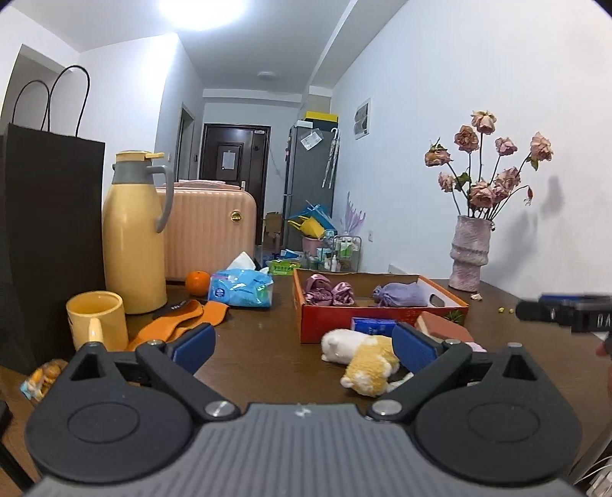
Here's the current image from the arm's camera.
Which horizontal direction in the image must a gripper holding the small orange fruit at <198, 280> go to deliver it to the yellow-and-white plush, left or right?
a: left b: right
b
Going sideways from the left border of the picture to the small orange fruit at <198, 280>, would the path cross the yellow-and-white plush's horizontal position?
a: no b: yes
a
With y pointing up, when moving the mouse from the small orange fruit at <198, 280> to the yellow-and-white plush, is the vertical offset positive or negative?
a: negative b: positive
a
